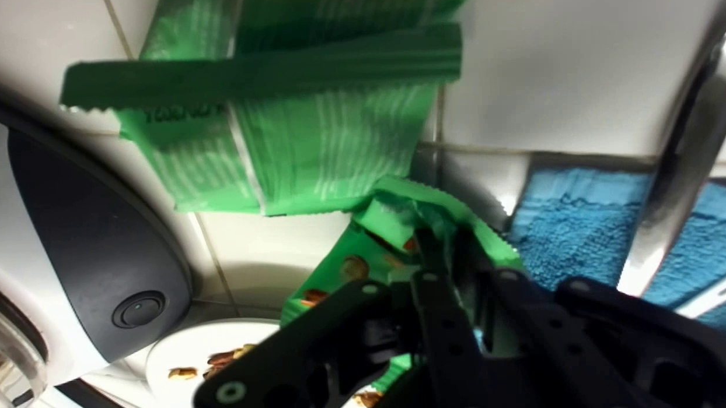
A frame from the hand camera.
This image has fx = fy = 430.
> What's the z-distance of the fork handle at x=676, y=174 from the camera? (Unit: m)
That's 0.133m.
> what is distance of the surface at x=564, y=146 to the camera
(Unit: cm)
Its depth is about 14.2cm.
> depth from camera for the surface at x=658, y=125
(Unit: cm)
Close to 13.1cm.
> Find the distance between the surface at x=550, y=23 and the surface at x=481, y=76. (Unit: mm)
About 23mm apart.
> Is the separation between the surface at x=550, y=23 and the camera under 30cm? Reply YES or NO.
YES
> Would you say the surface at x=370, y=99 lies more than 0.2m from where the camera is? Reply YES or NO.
NO
